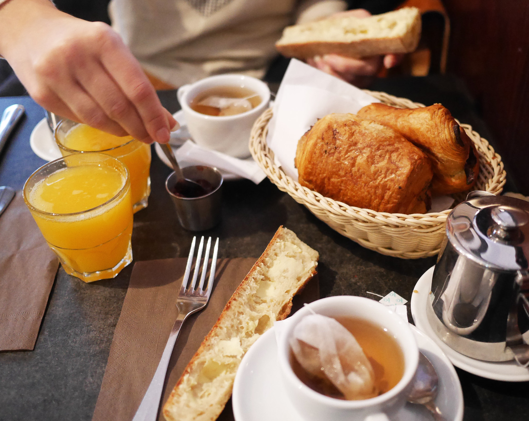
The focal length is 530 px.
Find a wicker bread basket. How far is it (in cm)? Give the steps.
Position in the image: (372, 221)
Edge pixels: (253, 158), (501, 192)
Apparent size = √((501 − 253)² + (192 − 158)²) = 250 px
Real size ≈ 20.5 cm
Distance from the camera = focal length × real size ÷ apparent size = 530 × 20.5 ÷ 250 = 43.5 cm
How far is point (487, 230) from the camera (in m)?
0.331
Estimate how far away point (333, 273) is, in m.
0.449
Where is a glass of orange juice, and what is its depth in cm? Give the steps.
Position in the image: (84, 213)
Edge pixels: (64, 157), (108, 278)
Apparent size = √((108 − 64)² + (278 − 157)²) = 129 px
Real size ≈ 10.6 cm
Distance from the camera = focal length × real size ÷ apparent size = 530 × 10.6 ÷ 129 = 43.6 cm
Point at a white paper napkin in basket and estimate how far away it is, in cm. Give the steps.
Position in the image: (312, 106)
Edge pixels: (277, 90), (452, 198)
Apparent size = √((452 − 277)² + (198 − 90)²) = 206 px
Real size ≈ 20.1 cm
Distance from the camera = focal length × real size ÷ apparent size = 530 × 20.1 ÷ 206 = 51.7 cm
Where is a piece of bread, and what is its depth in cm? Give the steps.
Position in the image: (354, 36)
Edge pixels: (275, 44), (419, 28)
Apparent size = √((419 − 275)² + (44 − 28)²) = 145 px
Real size ≈ 16.9 cm
Distance from the camera = focal length × real size ÷ apparent size = 530 × 16.9 ÷ 145 = 61.8 cm
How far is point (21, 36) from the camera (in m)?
0.436
